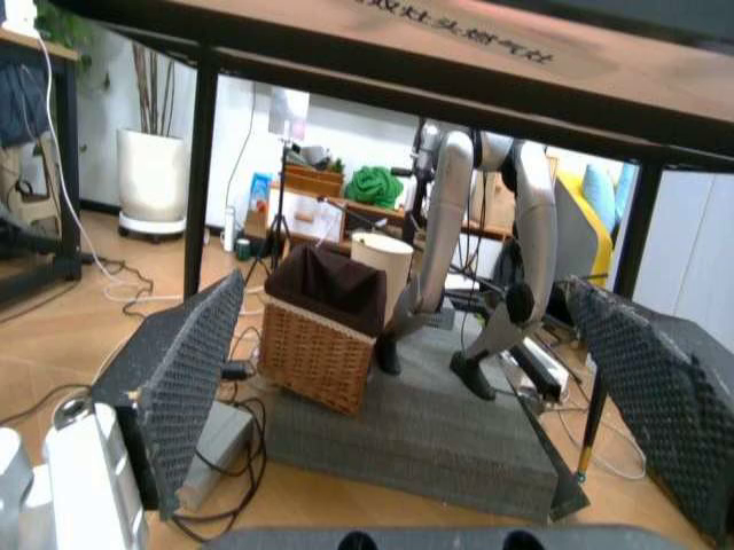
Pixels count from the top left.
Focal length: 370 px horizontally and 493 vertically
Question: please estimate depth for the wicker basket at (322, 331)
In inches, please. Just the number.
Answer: 38.2

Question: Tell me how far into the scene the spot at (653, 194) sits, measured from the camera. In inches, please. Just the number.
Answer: 35.8

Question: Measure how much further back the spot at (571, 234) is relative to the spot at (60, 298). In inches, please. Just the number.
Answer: 28.3

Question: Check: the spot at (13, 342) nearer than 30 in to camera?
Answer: No.

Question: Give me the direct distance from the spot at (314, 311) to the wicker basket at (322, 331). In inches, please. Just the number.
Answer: 1.8

